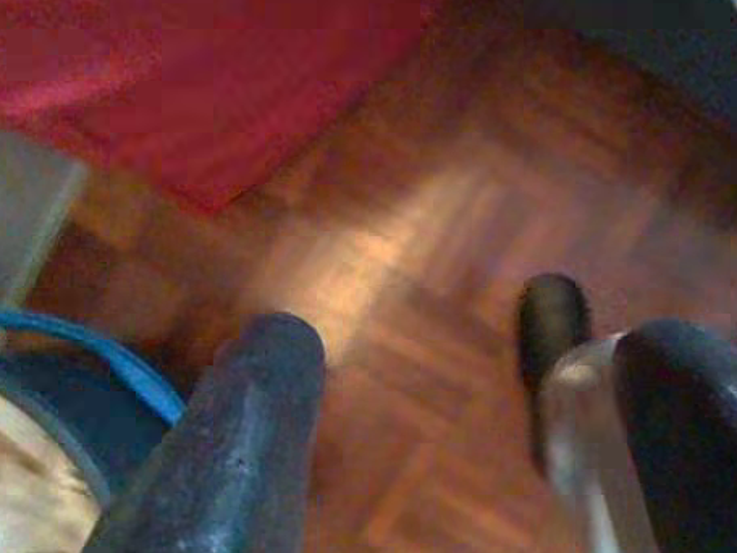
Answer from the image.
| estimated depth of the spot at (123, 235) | 67.5cm |
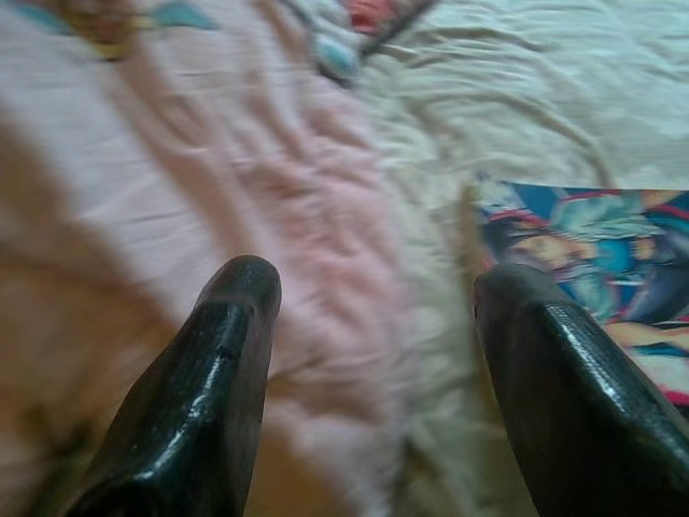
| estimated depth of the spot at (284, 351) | 18.5cm |
